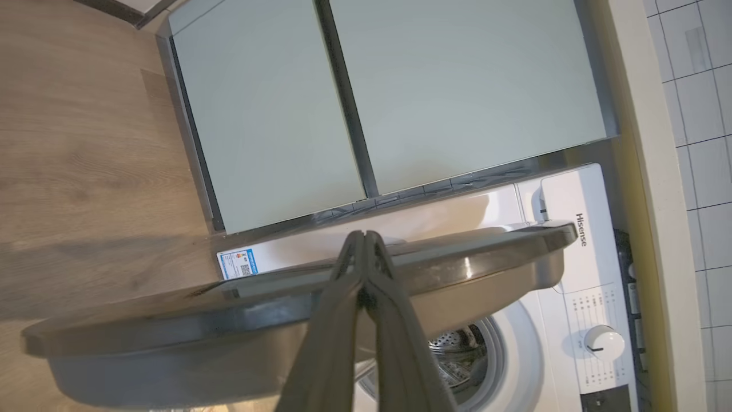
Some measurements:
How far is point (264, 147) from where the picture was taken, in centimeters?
Roughly 59.3 cm.
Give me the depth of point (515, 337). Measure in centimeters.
The camera is 49.4 cm from point (515, 337).
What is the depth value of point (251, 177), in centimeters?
Approximately 61.6 cm.
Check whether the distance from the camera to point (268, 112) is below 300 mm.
No
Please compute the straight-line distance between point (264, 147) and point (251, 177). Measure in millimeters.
Best guess: 74 mm.
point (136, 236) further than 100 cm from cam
No
